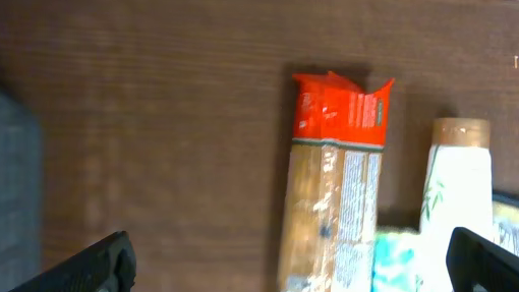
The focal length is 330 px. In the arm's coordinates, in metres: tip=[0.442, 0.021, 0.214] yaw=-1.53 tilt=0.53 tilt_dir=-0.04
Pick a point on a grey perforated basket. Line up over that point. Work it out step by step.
Grey perforated basket: pixel (3, 136)
Going straight down, the gripper lands at: (280, 181)
Offset right in the image: about -0.218 m
Offset up in the image: about 0.037 m
Image right, in the arm's axes = (cos(yaw), sin(yaw)) = (cos(-1.53), sin(-1.53)) = (0.041, -0.999)
Image up, in the arm's axes = (-sin(yaw), cos(yaw)) = (0.999, 0.041)
Move = offset right * image right + offset up * image up = -0.218 * (0.041, -0.999) + 0.037 * (0.999, 0.041) = (0.028, 0.219) m
New position = tip + move = (0.442, 0.021) + (0.028, 0.219) = (0.470, 0.240) m
Length of the move = sqrt(0.028^2 + 0.219^2) = 0.221 m
Lined up already (within 0.02 m)? 0.221 >= 0.02, so no
